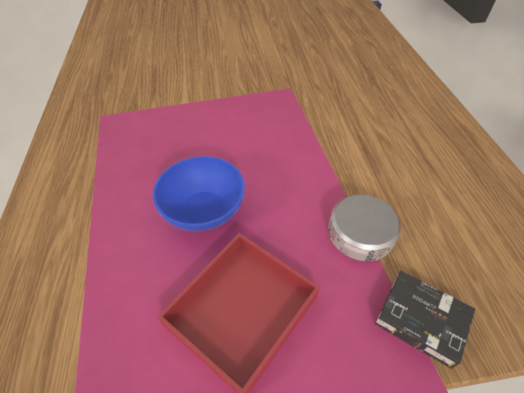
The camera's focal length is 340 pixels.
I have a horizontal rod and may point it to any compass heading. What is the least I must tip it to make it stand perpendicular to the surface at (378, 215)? About 90 deg.
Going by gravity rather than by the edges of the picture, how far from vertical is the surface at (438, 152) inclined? About 90 deg.
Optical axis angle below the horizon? About 51 deg.
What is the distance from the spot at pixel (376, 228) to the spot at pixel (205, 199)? About 232 millimeters.
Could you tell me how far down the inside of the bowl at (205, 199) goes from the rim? About 41 millimeters.
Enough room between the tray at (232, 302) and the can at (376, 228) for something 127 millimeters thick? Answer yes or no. No.
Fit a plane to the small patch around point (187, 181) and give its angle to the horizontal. About 48 deg.
